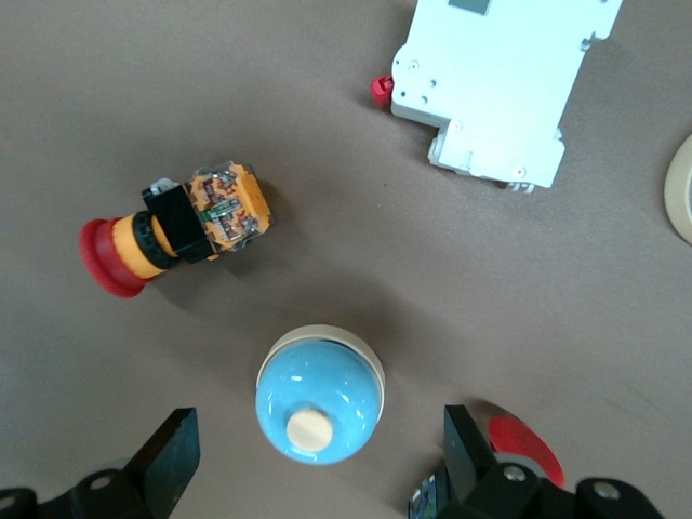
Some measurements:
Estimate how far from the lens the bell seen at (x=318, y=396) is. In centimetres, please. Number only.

17.9

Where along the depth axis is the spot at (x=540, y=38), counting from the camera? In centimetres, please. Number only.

14.2

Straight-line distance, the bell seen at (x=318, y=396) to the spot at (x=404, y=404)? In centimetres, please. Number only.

5.7

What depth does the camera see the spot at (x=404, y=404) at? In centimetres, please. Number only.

21.5

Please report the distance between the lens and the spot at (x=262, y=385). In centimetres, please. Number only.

18.9

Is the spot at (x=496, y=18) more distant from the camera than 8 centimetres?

yes

